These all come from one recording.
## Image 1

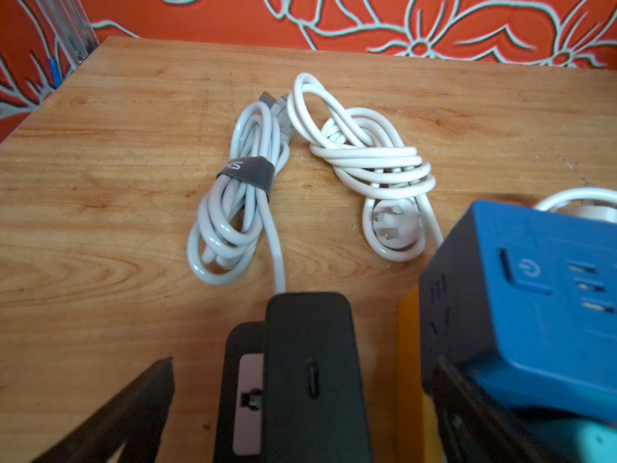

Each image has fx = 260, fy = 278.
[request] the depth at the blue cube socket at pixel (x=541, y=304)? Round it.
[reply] 0.08 m
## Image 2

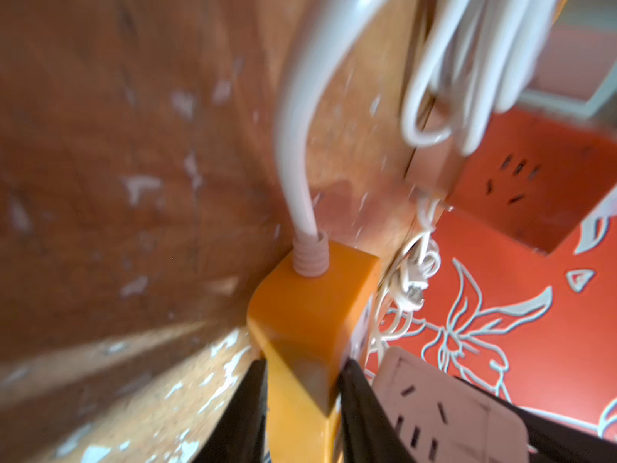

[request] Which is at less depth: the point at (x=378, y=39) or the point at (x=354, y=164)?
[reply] The point at (x=378, y=39)
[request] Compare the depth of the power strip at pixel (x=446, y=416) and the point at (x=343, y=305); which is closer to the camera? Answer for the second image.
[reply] The point at (x=343, y=305)
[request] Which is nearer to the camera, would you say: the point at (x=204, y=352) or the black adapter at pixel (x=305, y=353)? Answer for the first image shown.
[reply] The black adapter at pixel (x=305, y=353)
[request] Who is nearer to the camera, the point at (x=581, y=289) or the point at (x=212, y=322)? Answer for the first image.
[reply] The point at (x=581, y=289)
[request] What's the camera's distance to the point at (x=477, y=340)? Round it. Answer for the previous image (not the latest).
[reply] 0.08 m
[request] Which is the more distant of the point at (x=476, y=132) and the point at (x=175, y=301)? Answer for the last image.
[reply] The point at (x=476, y=132)
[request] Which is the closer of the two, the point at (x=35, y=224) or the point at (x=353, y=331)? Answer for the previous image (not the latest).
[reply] The point at (x=353, y=331)
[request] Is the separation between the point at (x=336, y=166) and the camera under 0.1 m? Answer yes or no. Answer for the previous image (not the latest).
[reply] No
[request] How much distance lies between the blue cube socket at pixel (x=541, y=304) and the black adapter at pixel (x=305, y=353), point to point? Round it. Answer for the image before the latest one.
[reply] 0.07 m
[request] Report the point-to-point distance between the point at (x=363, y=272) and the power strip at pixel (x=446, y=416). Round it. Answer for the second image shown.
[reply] 0.07 m
